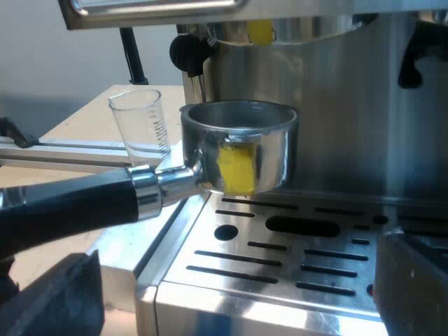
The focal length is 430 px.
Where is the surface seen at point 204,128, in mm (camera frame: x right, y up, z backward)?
(-12, 22, -195)

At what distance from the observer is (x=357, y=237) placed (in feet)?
1.011

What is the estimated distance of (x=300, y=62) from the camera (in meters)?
0.298

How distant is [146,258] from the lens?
0.330 m

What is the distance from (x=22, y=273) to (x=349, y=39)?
1.162 ft

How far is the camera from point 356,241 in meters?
0.306

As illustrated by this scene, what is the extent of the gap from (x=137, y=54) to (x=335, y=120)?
639mm

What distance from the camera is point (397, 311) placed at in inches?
3.73

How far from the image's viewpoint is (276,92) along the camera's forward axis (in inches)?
12.44

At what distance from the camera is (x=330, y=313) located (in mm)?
259

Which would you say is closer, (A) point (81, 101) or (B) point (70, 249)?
(B) point (70, 249)

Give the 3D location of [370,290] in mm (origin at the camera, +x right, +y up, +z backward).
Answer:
(88, -72, -270)

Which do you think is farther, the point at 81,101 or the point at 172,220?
the point at 81,101

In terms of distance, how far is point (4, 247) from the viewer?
0.567 feet

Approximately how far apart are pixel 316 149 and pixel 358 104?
49 millimetres

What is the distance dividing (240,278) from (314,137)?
12.1 centimetres

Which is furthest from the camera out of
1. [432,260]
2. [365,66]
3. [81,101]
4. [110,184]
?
[81,101]
